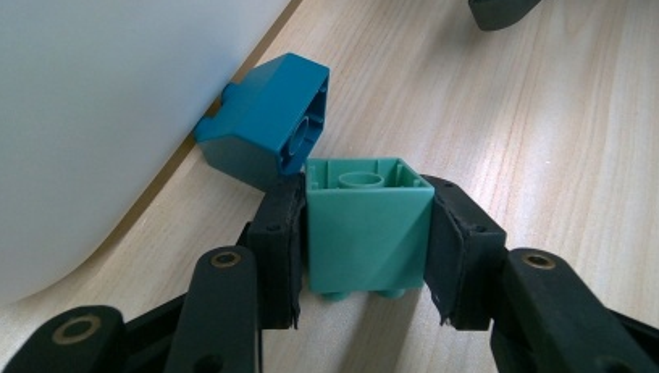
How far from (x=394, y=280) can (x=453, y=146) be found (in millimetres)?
66

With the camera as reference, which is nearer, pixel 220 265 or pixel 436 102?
pixel 220 265

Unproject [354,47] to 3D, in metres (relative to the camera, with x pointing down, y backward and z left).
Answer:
(-0.058, -0.146, -0.011)

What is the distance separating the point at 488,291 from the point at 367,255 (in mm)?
26

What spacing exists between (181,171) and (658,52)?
8.32 inches

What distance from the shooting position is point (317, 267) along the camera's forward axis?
0.083m

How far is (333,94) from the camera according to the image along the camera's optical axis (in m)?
0.136

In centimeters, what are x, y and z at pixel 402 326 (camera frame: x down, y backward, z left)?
(4.1, -10.3, -2.2)

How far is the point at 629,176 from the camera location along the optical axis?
0.425 feet

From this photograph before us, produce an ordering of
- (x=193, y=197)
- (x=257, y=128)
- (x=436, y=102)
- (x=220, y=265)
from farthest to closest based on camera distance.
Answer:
(x=436, y=102), (x=193, y=197), (x=257, y=128), (x=220, y=265)

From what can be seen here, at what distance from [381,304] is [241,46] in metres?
0.094

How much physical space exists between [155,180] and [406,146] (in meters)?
0.087

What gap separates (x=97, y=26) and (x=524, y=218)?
130 millimetres

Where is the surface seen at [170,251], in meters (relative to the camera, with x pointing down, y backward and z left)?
(0.020, -0.107, 0.049)

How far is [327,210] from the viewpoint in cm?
7.7

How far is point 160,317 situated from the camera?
6.3 cm

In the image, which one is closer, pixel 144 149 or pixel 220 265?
pixel 220 265

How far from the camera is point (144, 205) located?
112mm

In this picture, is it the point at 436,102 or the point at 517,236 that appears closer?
the point at 517,236

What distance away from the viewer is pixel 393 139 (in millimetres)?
129

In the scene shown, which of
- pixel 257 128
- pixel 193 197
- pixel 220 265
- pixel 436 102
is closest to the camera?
pixel 220 265

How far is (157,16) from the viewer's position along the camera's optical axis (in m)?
0.075

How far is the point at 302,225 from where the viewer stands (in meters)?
0.084
